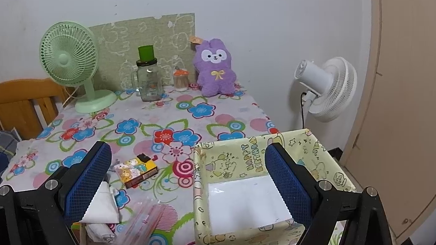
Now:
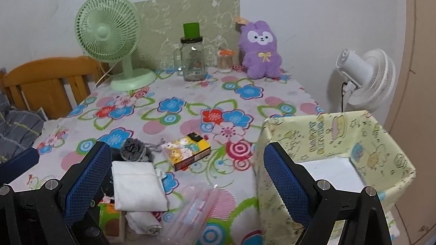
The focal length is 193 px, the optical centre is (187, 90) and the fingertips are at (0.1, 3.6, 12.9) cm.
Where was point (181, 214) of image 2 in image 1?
[128, 226]
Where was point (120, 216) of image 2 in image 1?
[80, 227]
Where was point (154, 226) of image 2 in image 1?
[108, 235]
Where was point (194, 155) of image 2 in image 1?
[142, 174]
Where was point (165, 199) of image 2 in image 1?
[117, 213]
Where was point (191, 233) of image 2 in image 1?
[137, 242]
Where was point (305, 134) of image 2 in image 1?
[239, 156]
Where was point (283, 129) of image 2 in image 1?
[214, 152]
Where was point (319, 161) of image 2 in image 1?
[259, 177]
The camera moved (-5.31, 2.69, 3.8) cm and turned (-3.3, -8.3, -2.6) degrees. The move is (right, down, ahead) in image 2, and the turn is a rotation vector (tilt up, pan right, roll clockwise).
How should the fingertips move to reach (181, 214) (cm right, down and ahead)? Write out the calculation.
In image 1: (128, 226)
Lens distortion: too large to triangulate
Depth by eye ≈ 22.4 cm
Right of the camera ≈ -0.9 cm
Down from the camera ≈ 17.0 cm
Offset = (right, down, depth) − fingertips = (-0.9, 17.0, 22.4) − (0.1, 3.6, 12.9) = (-1.0, 13.4, 9.5) cm
Between the fingers? no
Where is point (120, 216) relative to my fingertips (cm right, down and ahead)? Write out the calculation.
In image 1: (80, 227)
Lens distortion: too large to triangulate
Depth by eye ≈ 19.7 cm
Right of the camera ≈ -8.5 cm
Down from the camera ≈ 16.2 cm
Offset = (right, down, depth) − fingertips = (-8.5, 16.2, 19.7) − (0.1, 3.6, 12.9) = (-8.6, 12.6, 6.8) cm
Between the fingers? no
